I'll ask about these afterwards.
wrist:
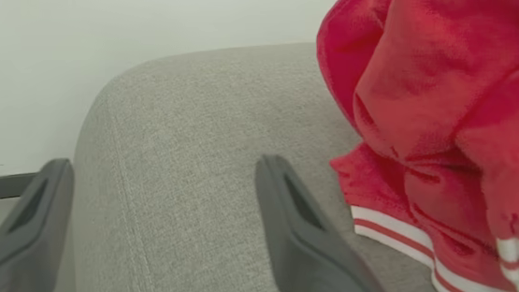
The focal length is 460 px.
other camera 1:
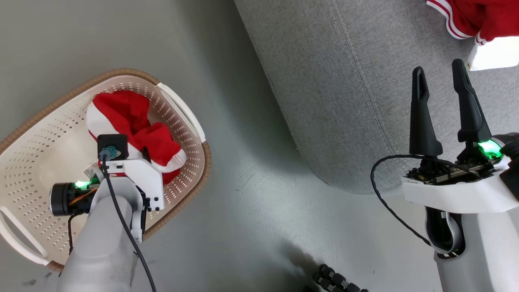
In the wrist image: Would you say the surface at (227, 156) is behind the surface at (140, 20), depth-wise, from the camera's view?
No.
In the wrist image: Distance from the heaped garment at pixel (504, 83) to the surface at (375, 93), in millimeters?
46 mm.
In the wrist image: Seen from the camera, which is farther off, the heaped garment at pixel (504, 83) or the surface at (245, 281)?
The surface at (245, 281).
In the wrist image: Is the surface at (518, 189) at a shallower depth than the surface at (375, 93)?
Yes.
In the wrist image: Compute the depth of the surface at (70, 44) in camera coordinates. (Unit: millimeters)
645 mm.
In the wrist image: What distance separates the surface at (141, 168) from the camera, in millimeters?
307 mm.
